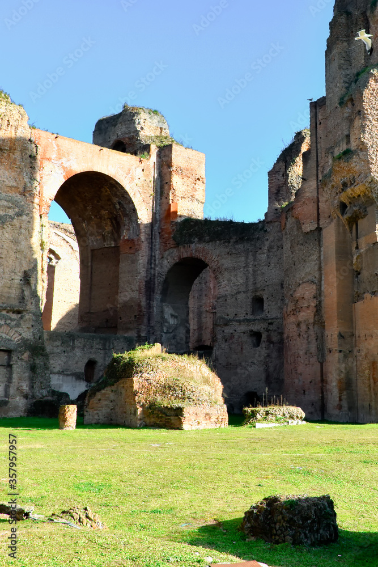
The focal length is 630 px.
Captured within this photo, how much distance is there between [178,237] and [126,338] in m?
3.96

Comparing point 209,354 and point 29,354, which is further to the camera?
point 209,354

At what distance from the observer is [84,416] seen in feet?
43.9

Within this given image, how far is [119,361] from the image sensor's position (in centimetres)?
1342

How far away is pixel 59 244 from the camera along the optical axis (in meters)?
29.7

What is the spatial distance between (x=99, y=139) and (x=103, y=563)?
72.8ft

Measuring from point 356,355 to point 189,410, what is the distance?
4889 mm

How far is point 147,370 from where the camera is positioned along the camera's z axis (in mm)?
12594

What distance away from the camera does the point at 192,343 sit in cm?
2695

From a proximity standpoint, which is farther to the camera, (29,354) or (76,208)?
(76,208)

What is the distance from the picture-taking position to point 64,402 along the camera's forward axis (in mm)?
17062

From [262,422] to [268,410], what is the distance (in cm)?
36

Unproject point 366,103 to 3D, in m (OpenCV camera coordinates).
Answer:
(4.28, -4.34, 15.17)

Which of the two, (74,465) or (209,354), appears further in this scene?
(209,354)

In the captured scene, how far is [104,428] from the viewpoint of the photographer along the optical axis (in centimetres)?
1224

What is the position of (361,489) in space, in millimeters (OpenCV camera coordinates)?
(1590, 1895, 5781)

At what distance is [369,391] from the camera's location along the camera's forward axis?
46.1ft

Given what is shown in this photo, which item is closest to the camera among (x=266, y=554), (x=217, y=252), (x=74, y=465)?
(x=266, y=554)

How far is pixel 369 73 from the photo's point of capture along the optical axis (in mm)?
15469

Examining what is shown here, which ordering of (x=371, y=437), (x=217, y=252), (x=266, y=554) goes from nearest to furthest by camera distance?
(x=266, y=554), (x=371, y=437), (x=217, y=252)

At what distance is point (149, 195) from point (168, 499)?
1766cm

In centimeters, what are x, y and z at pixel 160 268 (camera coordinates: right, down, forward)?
(-101, -53, 2203)

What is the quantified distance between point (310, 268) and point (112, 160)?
851 centimetres
